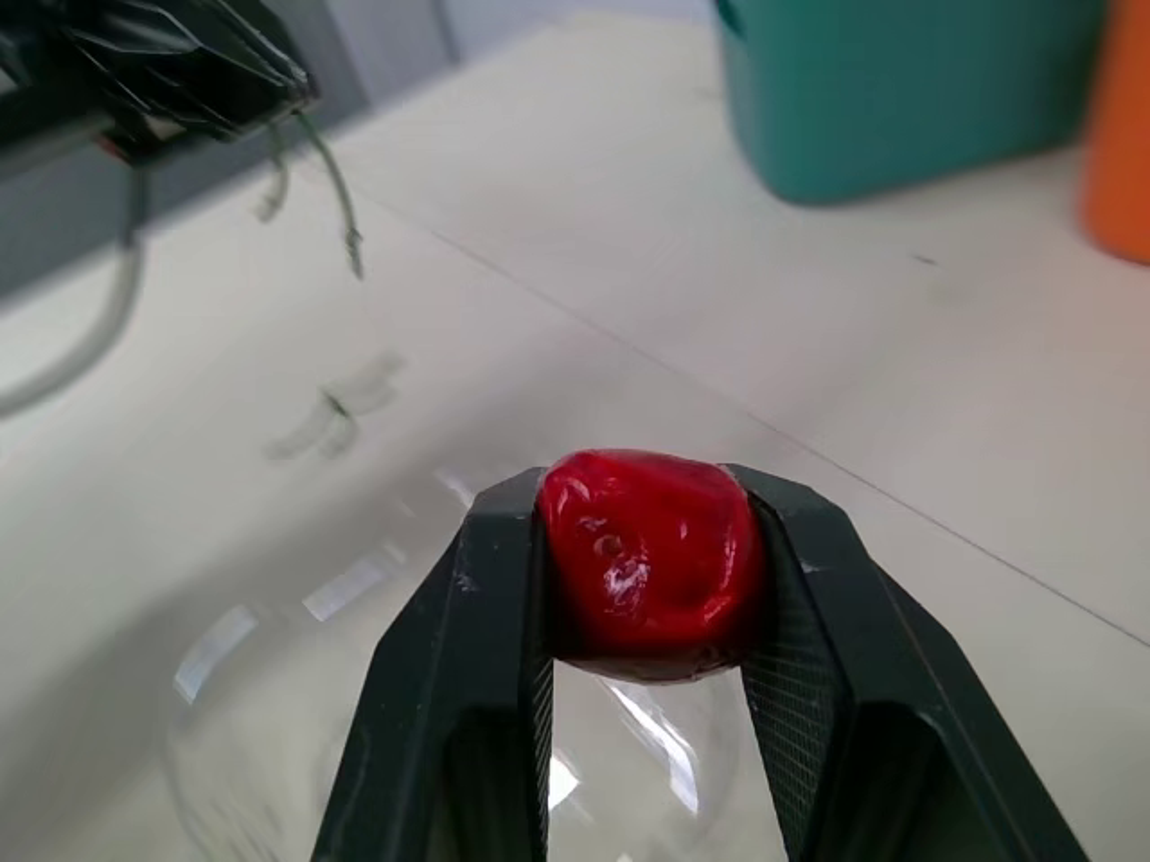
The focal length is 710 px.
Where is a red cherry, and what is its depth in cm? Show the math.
Location: (653, 534)
Endpoints: (644, 453), (668, 680)
Size in the image = √((668 - 644)² + (680 - 453)²) = 228 px
True size ≈ 2.5 cm
Depth = focal length · true size / size in the image = 710 · 2.5 / 228 = 7.8 cm
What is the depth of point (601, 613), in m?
0.07
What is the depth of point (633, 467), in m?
0.08
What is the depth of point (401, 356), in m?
0.45
